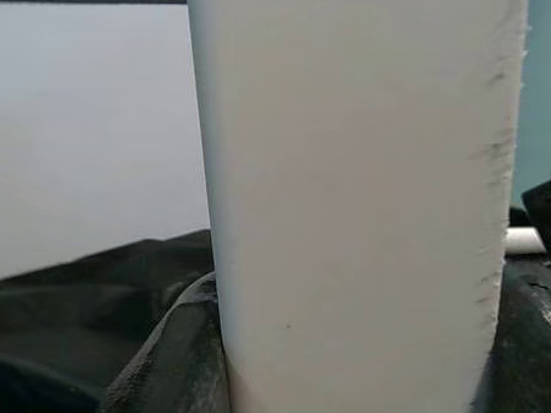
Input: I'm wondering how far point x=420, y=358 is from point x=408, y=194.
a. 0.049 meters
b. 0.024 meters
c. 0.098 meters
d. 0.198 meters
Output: b
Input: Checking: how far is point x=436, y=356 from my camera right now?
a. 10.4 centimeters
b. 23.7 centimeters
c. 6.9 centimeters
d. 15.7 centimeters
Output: c
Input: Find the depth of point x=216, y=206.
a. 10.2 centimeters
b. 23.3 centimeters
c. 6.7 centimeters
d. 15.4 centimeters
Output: c
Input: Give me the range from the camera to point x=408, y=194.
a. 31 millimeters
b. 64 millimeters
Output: b
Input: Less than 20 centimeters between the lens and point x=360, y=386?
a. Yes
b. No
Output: a
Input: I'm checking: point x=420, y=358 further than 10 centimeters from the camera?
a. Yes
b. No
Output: b
